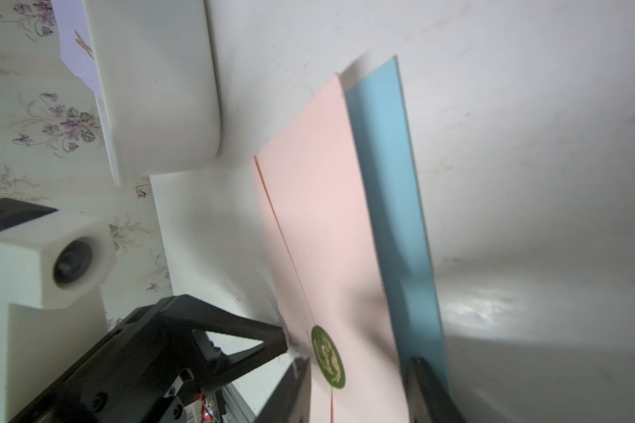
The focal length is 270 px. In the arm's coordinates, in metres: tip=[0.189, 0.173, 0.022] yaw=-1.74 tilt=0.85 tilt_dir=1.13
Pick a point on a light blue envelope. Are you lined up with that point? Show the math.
Light blue envelope: at (395, 212)
Going straight down, the gripper lands at: (388, 347)
Offset right in the picture ≈ 0.001 m
Offset up in the picture ≈ 0.051 m
Picture right, in the arm's axes = (cos(yaw), sin(yaw)) = (cos(-1.74), sin(-1.74)) = (-0.168, -0.986)
Picture up, in the arm's axes = (-sin(yaw), cos(yaw)) = (0.986, -0.168)
Move = offset right × picture right + offset up × picture up = 0.001 × (-0.168, -0.986) + 0.051 × (0.986, -0.168) = (0.050, -0.010) m
Goal = tip + move = (0.189, 0.173) + (0.050, -0.010) = (0.239, 0.163) m
Length of the move = √(0.050² + (-0.010)²) = 0.051 m
Lined up (within 0.02 m)? 0.051 ≥ 0.02, so no
